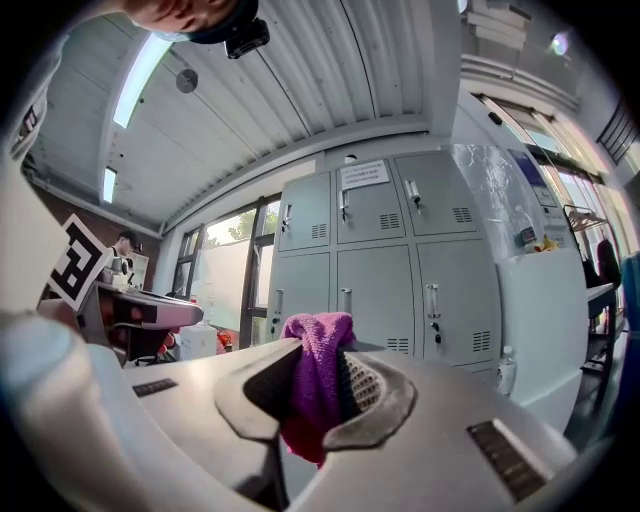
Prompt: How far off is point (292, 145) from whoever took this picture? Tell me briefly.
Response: Close to 1.47 metres.

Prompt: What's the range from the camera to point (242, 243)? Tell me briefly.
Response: Roughly 1.91 metres from the viewpoint.

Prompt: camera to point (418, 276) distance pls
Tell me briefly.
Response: That's 0.44 metres.

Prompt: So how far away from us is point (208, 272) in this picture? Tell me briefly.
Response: It's about 2.09 metres away.

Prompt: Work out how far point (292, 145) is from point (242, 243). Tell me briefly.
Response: Approximately 1.38 metres.

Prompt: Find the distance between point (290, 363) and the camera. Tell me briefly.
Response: It's roughly 0.08 metres from the lens.

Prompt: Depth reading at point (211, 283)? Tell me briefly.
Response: I'd estimate 1.31 metres.

